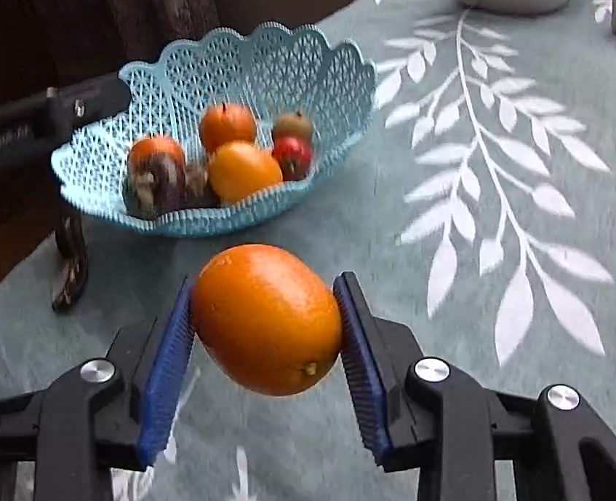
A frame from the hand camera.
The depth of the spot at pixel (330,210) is 267 millimetres.
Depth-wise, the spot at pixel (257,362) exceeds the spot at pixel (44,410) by 38 millimetres.
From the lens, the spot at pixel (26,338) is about 238 millimetres away.
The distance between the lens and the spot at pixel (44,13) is 1156 millimetres.
